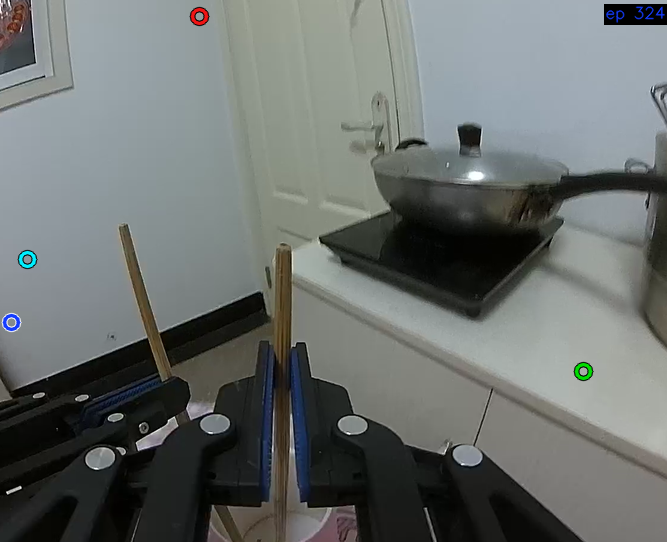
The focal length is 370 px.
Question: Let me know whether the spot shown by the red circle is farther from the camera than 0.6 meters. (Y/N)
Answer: Y.

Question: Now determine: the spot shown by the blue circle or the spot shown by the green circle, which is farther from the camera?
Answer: spot shown by the blue circle

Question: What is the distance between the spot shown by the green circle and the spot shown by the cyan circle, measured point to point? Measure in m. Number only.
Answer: 1.652

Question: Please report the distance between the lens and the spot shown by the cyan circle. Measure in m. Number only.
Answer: 1.091

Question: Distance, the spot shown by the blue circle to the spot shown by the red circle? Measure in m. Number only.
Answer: 1.543

